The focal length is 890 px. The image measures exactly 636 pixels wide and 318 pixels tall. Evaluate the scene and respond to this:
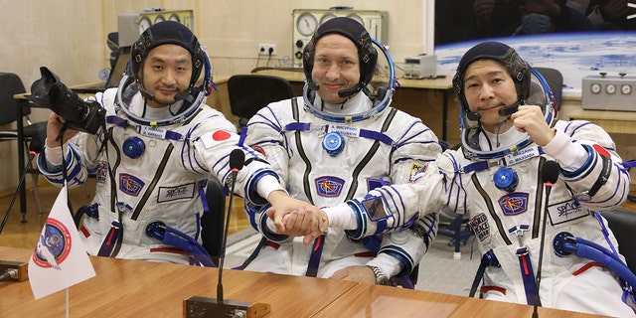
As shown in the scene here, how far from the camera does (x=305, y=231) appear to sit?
232cm

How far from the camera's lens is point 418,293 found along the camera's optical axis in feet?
6.81

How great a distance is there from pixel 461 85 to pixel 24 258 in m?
1.29

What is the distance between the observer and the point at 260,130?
2.78m

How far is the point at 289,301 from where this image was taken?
204cm

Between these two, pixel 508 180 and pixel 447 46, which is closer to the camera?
pixel 508 180

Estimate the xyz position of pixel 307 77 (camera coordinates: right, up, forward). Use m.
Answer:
(-0.03, 0.26, 2.84)

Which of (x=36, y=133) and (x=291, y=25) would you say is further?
(x=291, y=25)

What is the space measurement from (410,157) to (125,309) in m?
1.04

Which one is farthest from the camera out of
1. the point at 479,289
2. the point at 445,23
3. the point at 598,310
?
the point at 445,23

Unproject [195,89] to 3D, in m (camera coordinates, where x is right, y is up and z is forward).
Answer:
(-0.38, 0.21, 2.77)

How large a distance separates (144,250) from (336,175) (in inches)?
24.9

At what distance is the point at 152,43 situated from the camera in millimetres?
2730

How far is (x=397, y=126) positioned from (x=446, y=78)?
381 centimetres

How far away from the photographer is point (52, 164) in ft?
9.05

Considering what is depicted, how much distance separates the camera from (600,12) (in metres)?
6.13

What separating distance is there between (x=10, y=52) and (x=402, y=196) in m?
4.25

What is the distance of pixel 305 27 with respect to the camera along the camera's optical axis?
6.82m

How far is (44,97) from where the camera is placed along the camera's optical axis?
2441 millimetres

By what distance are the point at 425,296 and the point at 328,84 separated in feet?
3.04

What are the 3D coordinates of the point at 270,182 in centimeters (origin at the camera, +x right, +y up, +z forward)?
(-13, -6, 245)

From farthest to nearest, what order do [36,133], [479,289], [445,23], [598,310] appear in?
1. [445,23]
2. [36,133]
3. [479,289]
4. [598,310]

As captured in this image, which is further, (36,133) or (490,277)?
(36,133)
